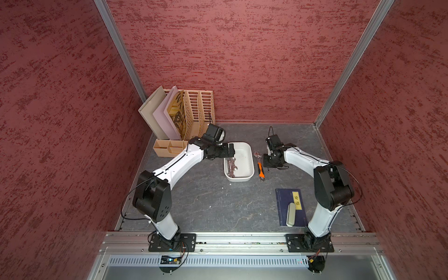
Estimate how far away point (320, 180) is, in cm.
50.0
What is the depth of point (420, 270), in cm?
59.8
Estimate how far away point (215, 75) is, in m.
0.970
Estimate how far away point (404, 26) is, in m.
0.657
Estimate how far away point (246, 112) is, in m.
1.197
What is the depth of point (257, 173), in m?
0.980
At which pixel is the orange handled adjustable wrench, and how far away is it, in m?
(261, 175), 0.961 m
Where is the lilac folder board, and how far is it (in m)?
(160, 116), 0.909 m
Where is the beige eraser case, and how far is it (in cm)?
(291, 218), 79.3 cm
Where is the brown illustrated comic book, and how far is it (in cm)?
(178, 110), 101.2 cm
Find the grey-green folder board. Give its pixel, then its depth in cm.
(147, 111), 89.0 cm
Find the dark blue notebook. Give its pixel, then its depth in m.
(285, 197), 0.888 m
